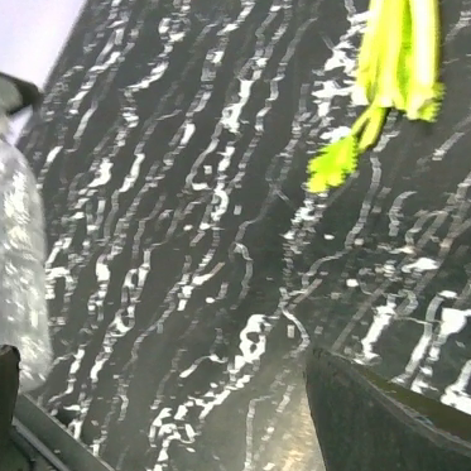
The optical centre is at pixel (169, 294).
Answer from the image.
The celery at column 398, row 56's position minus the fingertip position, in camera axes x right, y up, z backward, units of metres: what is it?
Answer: (0.200, 0.225, -0.273)
